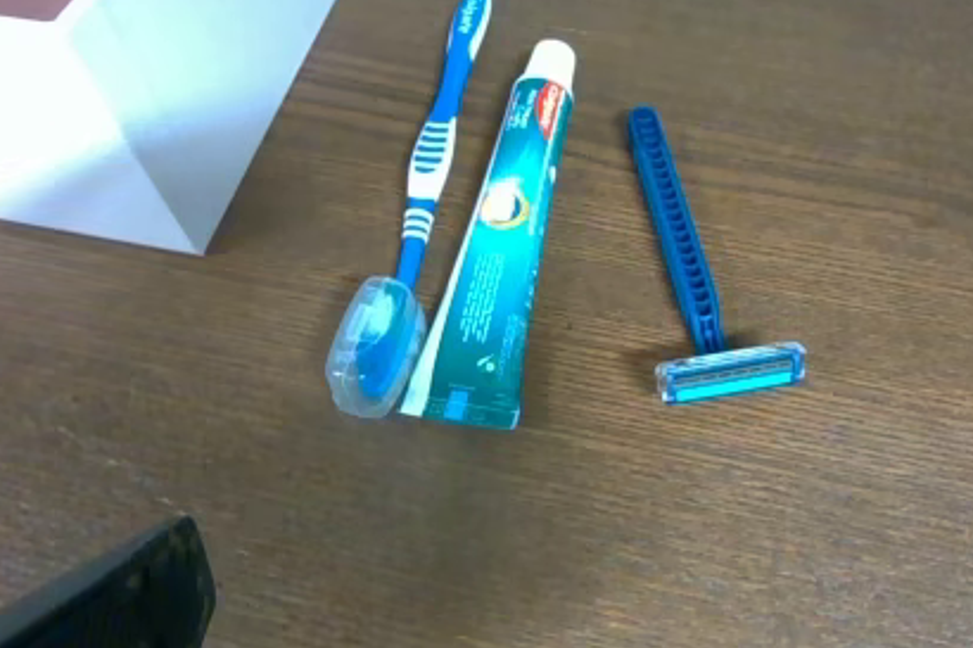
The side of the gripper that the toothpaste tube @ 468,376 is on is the left.
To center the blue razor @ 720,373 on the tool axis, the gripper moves 3.9 centimetres right and 4.4 centimetres down.
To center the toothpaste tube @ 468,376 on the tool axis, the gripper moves 3.2 centimetres left and 4.5 centimetres down.
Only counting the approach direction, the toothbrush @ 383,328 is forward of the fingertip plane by 11.8 centimetres.
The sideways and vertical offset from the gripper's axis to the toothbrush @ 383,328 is 5.5 centimetres left and 3.1 centimetres down.
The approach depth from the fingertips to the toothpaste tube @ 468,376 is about 11.7 centimetres.
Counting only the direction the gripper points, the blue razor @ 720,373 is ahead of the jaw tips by 11.7 centimetres.
